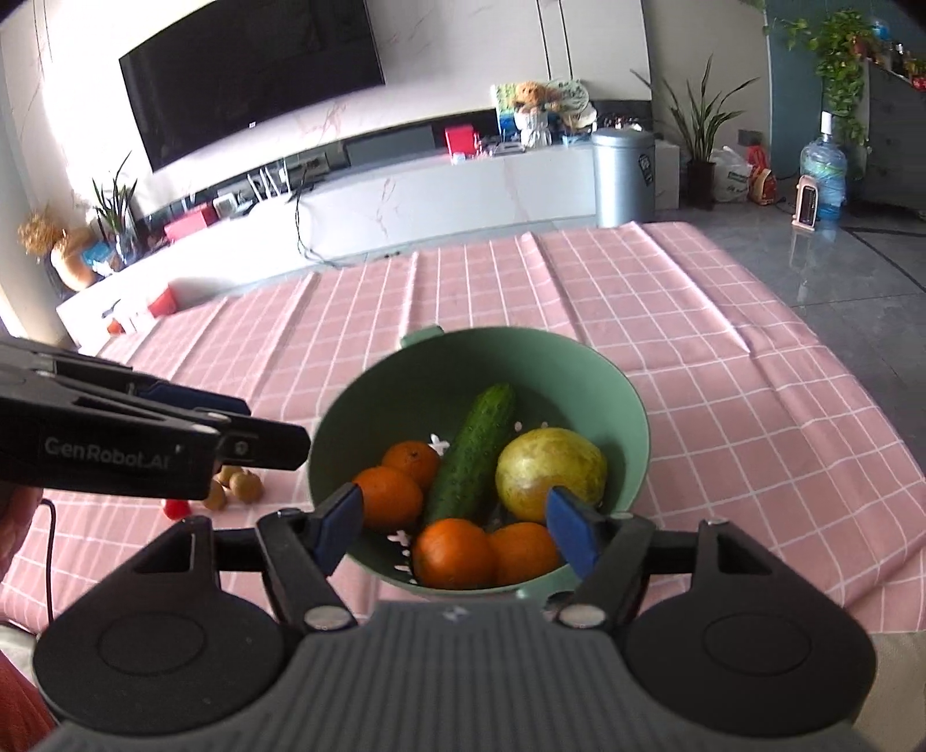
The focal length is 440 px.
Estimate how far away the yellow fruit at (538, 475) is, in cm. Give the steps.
Real size ≈ 6.7 cm
Opposite edges: (497, 488), (604, 456)
Size in pixels = √((604 - 497)² + (488 - 456)²) = 112 px
Depth = focal length × real size / size in pixels = 440 × 6.7 / 112 = 26.3 cm
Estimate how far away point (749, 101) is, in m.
1.477
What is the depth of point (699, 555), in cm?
7.0
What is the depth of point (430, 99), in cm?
158.1
